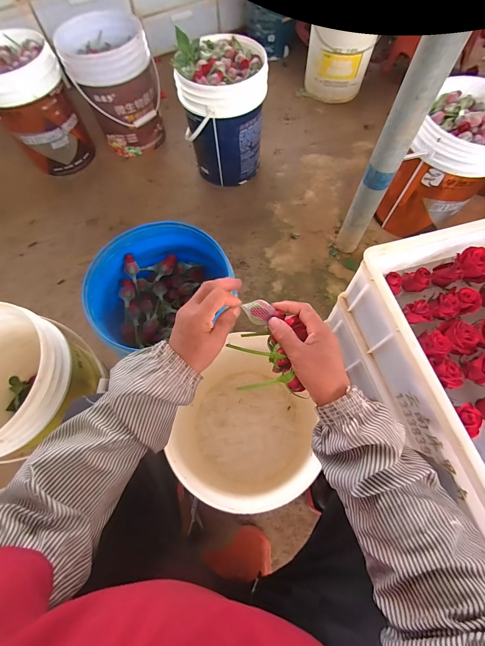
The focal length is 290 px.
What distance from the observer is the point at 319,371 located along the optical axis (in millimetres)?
322

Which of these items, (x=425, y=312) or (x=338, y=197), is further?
(x=338, y=197)

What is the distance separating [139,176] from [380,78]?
4.135ft

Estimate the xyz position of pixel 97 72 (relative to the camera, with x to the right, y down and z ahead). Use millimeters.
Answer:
(-505, -871, 1000)

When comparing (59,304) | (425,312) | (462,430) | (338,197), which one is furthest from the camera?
(338,197)

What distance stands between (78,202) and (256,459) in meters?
1.17

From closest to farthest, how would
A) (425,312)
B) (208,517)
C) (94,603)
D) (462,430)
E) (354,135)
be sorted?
1. (94,603)
2. (462,430)
3. (425,312)
4. (208,517)
5. (354,135)

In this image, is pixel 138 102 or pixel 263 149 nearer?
pixel 138 102

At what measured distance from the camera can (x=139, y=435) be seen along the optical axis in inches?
13.31

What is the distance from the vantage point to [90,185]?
1203mm

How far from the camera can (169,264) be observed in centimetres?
70.5

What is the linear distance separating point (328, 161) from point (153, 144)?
2.508 ft

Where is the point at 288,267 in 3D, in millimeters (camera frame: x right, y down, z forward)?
(165, -200, 1039)

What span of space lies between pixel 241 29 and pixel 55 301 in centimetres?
170.4

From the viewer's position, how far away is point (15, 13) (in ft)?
3.84

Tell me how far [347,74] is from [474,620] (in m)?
1.68

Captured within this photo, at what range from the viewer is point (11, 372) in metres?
0.77

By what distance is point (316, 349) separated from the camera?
33.0cm

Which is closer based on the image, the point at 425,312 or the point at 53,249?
the point at 425,312

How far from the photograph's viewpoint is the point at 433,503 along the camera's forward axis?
27.6cm

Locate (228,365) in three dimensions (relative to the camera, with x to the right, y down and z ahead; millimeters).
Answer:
(-37, 114, 768)

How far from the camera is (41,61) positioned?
96.8 centimetres

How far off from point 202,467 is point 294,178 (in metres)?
1.11
